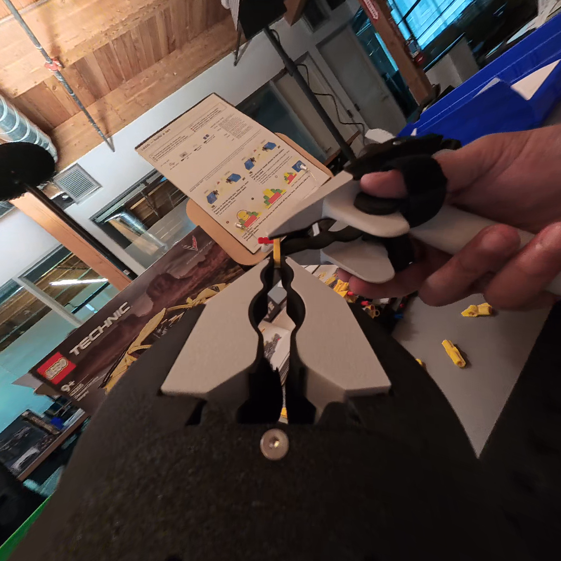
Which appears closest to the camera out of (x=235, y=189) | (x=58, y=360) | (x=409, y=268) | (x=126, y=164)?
(x=409, y=268)

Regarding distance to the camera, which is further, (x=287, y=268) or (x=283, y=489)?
(x=287, y=268)

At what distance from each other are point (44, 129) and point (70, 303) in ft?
7.764

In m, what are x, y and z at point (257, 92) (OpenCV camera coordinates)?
(-0.400, -3.241, 4.057)

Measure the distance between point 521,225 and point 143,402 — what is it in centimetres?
19.5

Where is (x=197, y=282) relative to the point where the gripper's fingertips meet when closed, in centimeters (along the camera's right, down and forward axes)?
(-17.2, 2.0, 33.7)

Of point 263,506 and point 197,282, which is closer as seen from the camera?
point 263,506

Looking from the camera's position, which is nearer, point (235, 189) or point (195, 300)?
point (195, 300)

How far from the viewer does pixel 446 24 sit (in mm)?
4398

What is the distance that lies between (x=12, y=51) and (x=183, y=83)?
2.048 m

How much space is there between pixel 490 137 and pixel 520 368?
5.83 inches

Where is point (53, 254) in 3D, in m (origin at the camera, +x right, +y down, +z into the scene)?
(-3.117, -0.350, 3.225)

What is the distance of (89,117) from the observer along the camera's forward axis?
8.660 ft

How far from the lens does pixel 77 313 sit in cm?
362.0

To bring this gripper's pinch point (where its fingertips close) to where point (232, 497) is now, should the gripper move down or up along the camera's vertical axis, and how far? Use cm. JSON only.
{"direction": "down", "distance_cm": 5.4}

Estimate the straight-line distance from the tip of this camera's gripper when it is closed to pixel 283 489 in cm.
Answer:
12.1

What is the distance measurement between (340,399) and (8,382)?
4935mm

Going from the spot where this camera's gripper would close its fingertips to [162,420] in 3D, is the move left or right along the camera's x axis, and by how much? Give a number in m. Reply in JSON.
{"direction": "left", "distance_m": 0.029}

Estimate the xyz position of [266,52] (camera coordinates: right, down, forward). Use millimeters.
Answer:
(-236, -3876, 4006)

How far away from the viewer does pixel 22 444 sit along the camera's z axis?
149.5 centimetres

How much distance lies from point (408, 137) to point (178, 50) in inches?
197.55

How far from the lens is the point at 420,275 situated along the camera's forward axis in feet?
0.546

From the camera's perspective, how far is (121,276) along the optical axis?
2.275 meters

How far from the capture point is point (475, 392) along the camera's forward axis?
0.166 metres

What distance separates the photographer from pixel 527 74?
0.422 metres

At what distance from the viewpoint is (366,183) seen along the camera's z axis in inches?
5.46

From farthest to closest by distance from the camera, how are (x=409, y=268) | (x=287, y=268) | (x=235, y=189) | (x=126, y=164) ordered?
(x=126, y=164) → (x=235, y=189) → (x=409, y=268) → (x=287, y=268)
